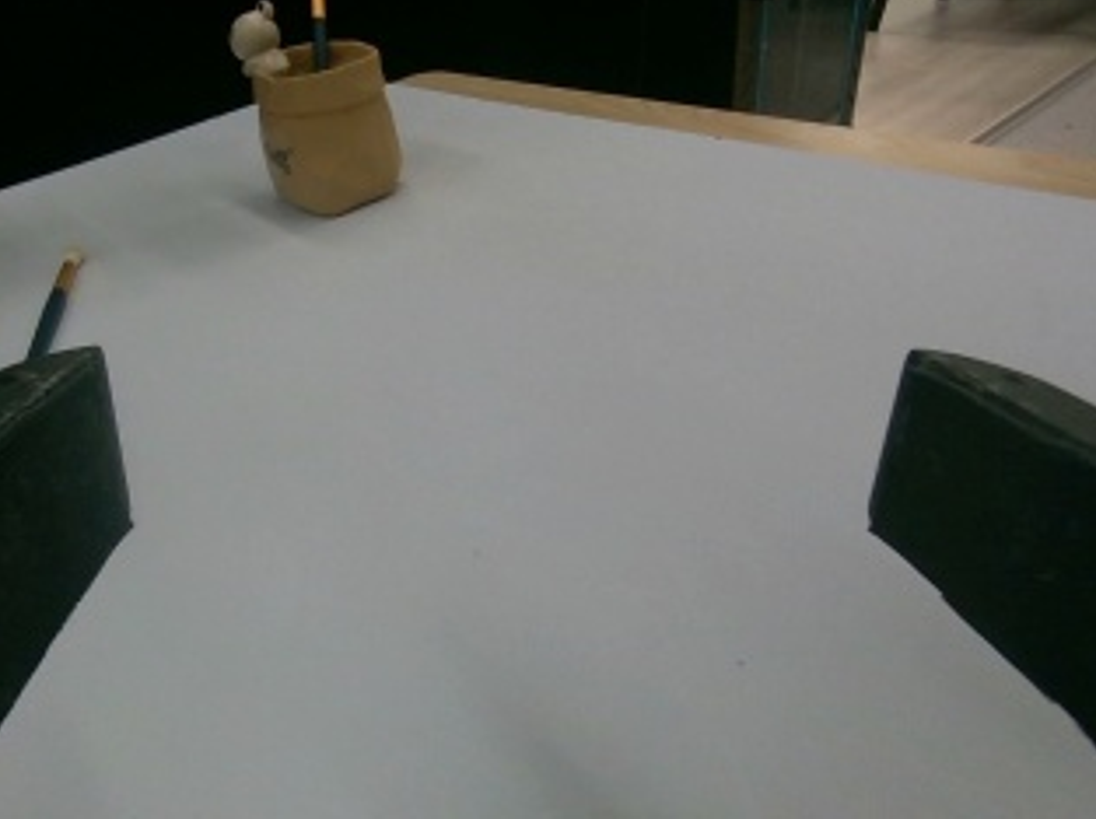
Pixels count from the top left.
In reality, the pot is 7.1 centimetres wide.
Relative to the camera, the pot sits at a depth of 39.7 centimetres.
